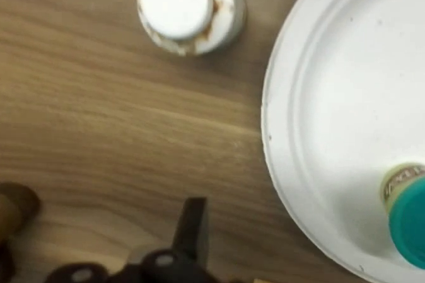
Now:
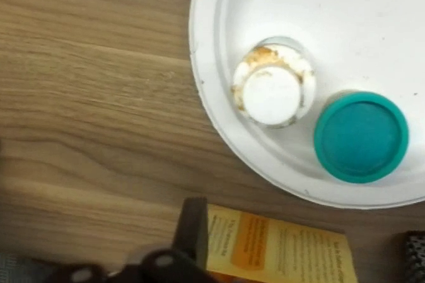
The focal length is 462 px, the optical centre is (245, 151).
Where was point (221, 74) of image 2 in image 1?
[296, 148]
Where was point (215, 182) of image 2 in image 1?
[275, 258]
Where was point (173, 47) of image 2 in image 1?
[242, 116]
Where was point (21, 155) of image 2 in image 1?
[64, 220]
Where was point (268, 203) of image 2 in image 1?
[330, 282]
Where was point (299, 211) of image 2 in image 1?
out of view
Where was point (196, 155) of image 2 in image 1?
[256, 229]
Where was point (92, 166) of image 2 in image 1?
[141, 235]
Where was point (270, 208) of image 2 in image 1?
out of view
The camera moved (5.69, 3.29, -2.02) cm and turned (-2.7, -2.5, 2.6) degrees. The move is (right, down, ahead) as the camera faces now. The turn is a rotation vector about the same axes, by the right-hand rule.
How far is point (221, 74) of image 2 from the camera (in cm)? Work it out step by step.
In image 1: (296, 148)
Lens distortion: small
Without the rotation = (296, 148) rotated by (2.7, 2.5, -2.6) degrees = (316, 123)
Shift in x = 316 − 221 = 95 px
Pixels from centre = 316 − 245 = 71 px
Depth = (focal length × move right − pixels from centre × move ahead) / shift = (462 × 5.69 − 71 × (-2.02)) / 95 = (2628.78 − (-143.42)) / 95 = 2772.2 / 95 = 29.2 cm
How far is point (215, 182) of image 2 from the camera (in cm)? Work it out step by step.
In image 1: (275, 258)
Lens distortion: small
Without the rotation = (275, 258) rotated by (2.7, 2.5, -2.6) degrees = (299, 234)
Shift in x = 299 − 215 = 84 px
Pixels from centre = 299 − 245 = 54 px
Depth = (focal length × move right − pixels from centre × move ahead) / shift = (462 × 5.69 − 54 × (-2.02)) / 84 = (2628.78 − (-109.08)) / 84 = 2737.86 / 84 = 32.6 cm
